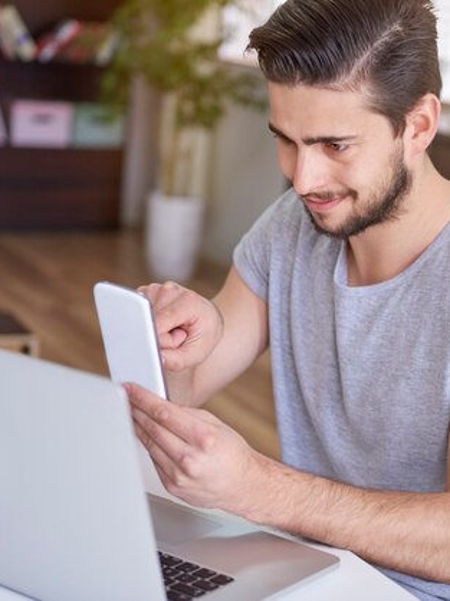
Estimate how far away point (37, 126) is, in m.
5.883
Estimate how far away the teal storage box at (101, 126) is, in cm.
603.1
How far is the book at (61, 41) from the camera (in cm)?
578.9
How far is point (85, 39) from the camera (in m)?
5.809
